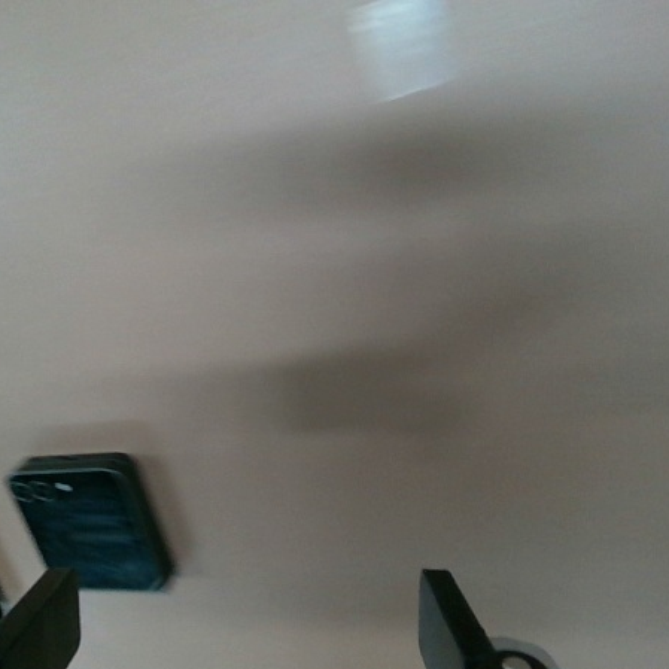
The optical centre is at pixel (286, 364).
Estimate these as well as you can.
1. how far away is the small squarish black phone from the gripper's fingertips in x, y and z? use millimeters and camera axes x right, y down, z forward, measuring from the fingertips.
(-92, 21, 140)
